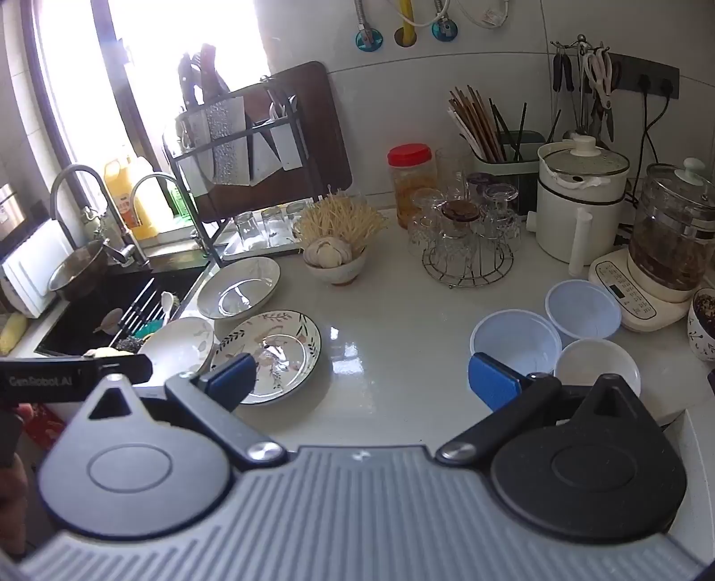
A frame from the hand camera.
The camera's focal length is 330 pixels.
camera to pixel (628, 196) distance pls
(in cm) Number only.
61.8
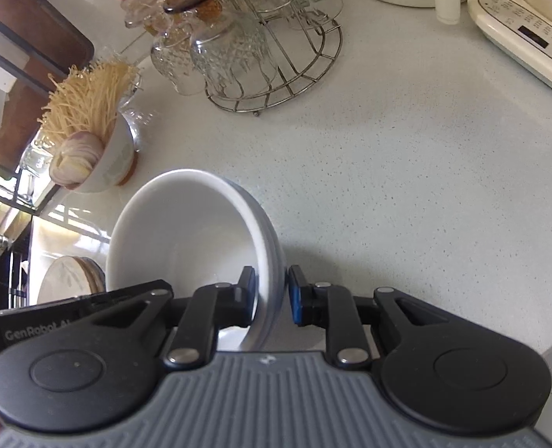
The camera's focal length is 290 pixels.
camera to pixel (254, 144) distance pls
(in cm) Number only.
25.7
